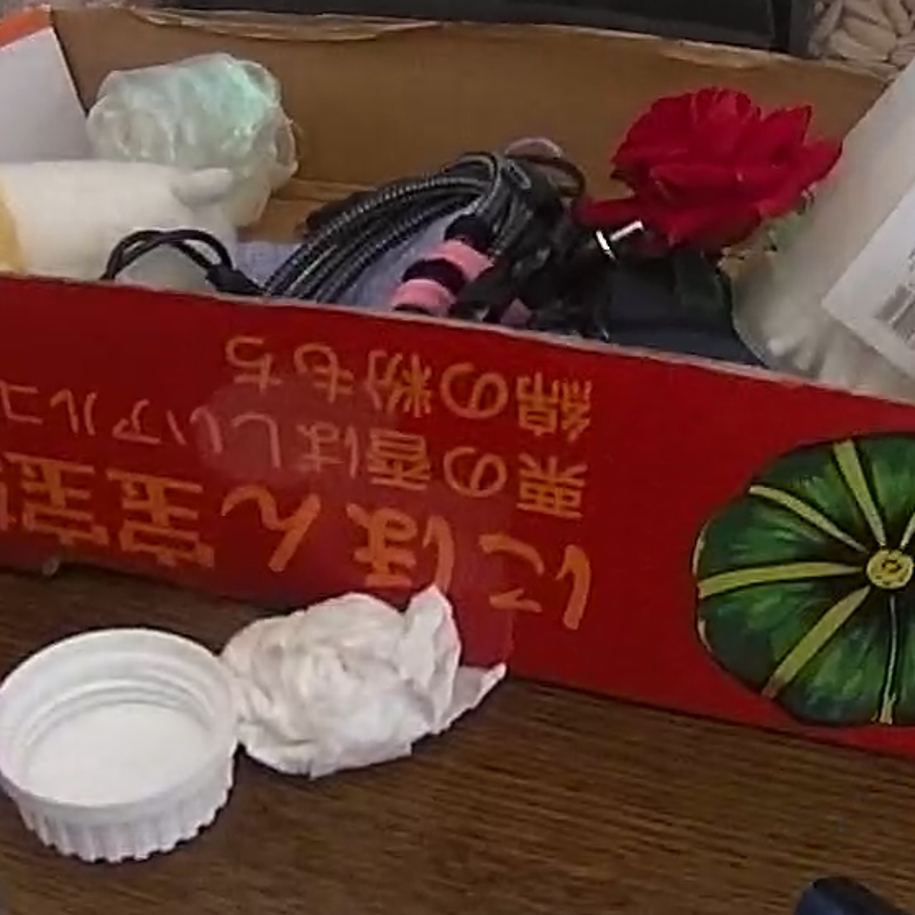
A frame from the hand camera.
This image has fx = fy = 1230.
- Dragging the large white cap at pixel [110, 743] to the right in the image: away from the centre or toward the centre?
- toward the centre
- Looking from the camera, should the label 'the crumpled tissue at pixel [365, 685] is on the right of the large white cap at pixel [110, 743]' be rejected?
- no
